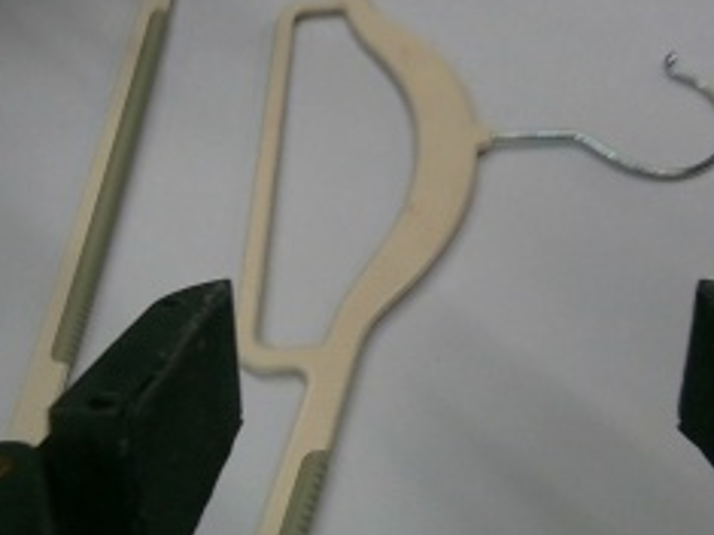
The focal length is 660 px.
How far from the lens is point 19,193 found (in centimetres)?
22.9

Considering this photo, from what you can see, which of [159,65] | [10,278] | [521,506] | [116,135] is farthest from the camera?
[159,65]

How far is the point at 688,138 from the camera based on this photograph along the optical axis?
0.20 m

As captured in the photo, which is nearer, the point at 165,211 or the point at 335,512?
the point at 335,512

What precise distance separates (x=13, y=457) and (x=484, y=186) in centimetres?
16.1

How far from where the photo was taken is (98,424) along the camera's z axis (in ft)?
0.22

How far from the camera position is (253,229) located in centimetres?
20.6

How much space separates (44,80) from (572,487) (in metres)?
0.23

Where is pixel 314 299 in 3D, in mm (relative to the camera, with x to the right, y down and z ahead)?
(-12, 9, 191)

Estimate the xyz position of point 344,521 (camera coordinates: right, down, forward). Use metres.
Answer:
(-0.003, 0.060, 0.156)

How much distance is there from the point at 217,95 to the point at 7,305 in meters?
0.10

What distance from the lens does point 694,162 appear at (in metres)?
0.20

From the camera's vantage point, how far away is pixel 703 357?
92mm

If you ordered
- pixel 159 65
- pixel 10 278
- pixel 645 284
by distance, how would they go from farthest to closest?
pixel 159 65 > pixel 10 278 > pixel 645 284

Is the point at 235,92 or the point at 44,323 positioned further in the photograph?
the point at 235,92

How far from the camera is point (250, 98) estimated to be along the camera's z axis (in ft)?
0.78

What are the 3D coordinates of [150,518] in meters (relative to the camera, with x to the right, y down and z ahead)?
(-0.022, 0.026, 0.070)

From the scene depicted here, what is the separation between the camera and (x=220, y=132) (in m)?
0.23

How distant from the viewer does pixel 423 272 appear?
0.19 meters

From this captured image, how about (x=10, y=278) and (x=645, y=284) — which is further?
(x=10, y=278)

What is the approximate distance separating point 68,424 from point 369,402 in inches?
4.38

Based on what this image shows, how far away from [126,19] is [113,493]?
24.9cm

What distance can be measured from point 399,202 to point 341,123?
1.59 inches
